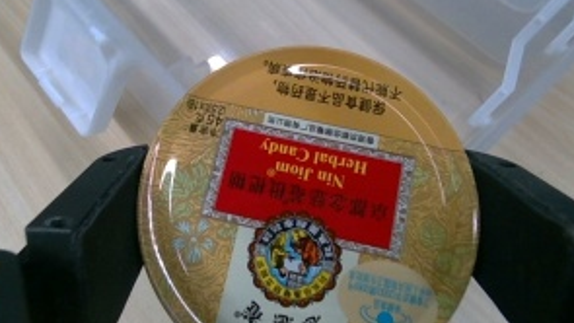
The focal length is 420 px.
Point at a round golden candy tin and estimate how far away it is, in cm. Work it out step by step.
Location: (308, 224)
Endpoints: (141, 210), (475, 210)
Apparent span = 475 - 141 = 334 px
True span ≈ 6.4 cm
Depth = focal length · true span / apparent span = 420 · 6.4 / 334 = 8.0 cm
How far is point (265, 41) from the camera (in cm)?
29.7
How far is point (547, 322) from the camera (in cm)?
6.9
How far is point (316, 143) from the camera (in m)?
0.082
